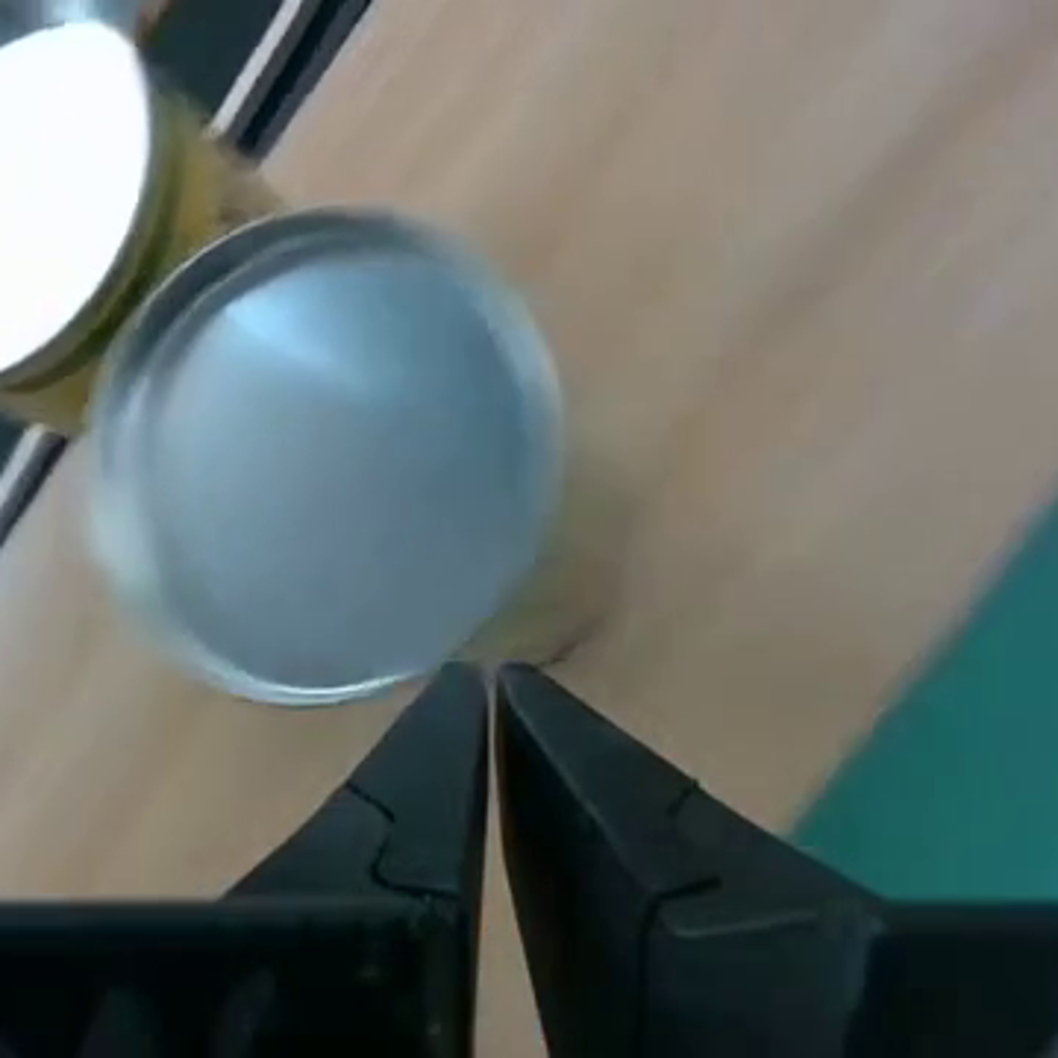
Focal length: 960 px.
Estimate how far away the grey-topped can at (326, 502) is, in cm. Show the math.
Physical size ≈ 6.7 cm
Edges: (326, 213), (326, 703)
Size in pixels = 703 − 213 = 490 px
Distance from the camera = focal length × physical size / size in pixels = 960 × 6.7 / 490 = 13.1 cm
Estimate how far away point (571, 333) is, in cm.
21.8
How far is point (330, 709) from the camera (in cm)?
22.7
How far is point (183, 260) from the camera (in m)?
0.150
